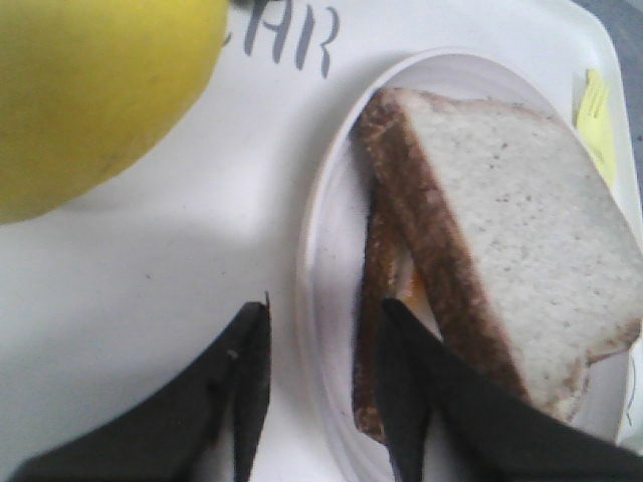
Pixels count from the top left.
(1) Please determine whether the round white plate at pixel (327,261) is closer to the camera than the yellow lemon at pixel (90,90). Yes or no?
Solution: No
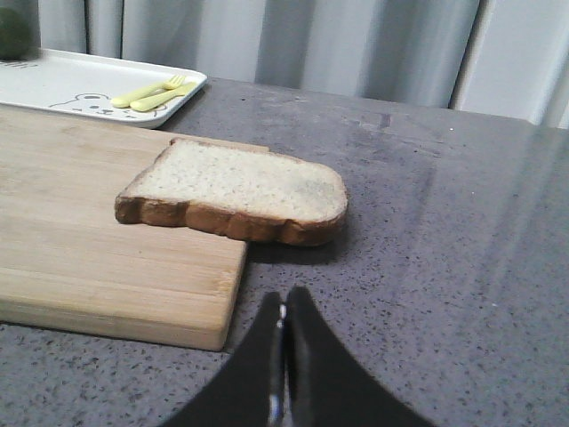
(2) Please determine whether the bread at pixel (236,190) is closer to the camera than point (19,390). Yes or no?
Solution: No
